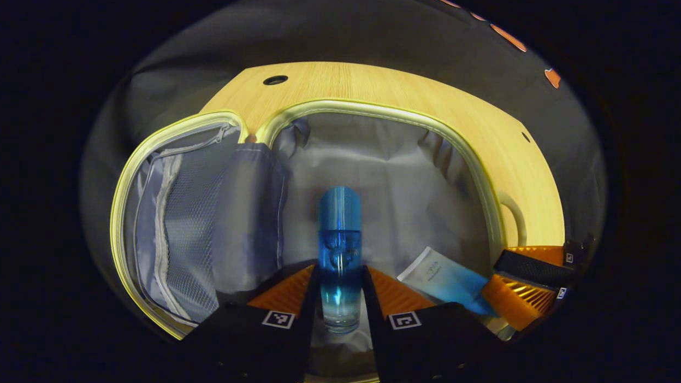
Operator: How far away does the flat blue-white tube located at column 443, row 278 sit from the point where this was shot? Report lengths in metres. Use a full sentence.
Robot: The z-distance from the camera to the flat blue-white tube located at column 443, row 278 is 0.134 metres.
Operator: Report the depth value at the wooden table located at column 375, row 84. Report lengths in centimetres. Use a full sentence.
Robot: The wooden table located at column 375, row 84 is at a depth of 31.7 centimetres.
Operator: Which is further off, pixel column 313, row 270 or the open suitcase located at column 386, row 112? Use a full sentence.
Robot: As for pixel column 313, row 270 and the open suitcase located at column 386, row 112, the farther away is the open suitcase located at column 386, row 112.
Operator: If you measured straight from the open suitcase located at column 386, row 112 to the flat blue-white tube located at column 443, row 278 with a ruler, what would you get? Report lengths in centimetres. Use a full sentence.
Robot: The straight-line distance between the open suitcase located at column 386, row 112 and the flat blue-white tube located at column 443, row 278 is 20.7 centimetres.
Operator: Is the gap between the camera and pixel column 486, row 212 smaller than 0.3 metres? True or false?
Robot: true
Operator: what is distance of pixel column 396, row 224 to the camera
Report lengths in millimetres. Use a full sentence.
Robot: The camera sees pixel column 396, row 224 at a depth of 174 millimetres.
